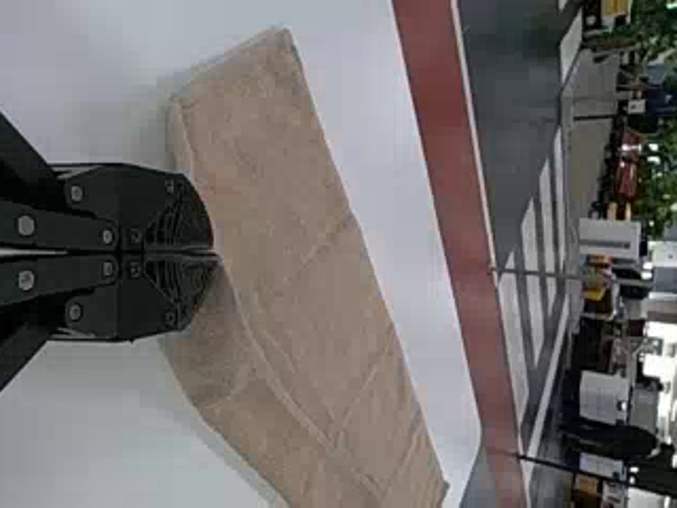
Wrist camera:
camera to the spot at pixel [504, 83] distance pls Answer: 3.832 m
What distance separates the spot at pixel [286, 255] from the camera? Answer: 0.439 m
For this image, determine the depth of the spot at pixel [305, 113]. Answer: 0.452 m
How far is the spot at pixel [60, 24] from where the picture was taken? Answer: 0.293 m
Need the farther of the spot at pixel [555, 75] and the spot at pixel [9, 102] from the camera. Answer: the spot at pixel [555, 75]
